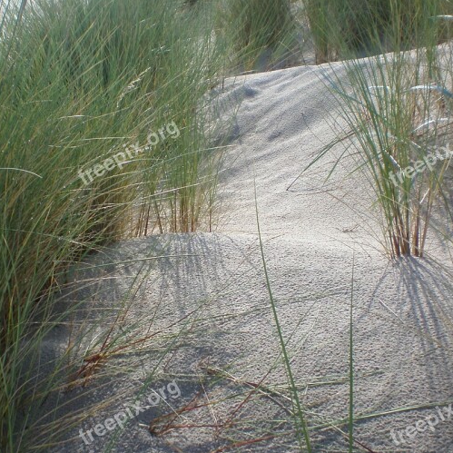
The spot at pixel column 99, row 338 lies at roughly 2.11 metres from the camera.
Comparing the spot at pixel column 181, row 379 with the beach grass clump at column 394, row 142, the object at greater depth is the beach grass clump at column 394, row 142.
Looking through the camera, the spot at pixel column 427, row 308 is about 2.11 metres away.
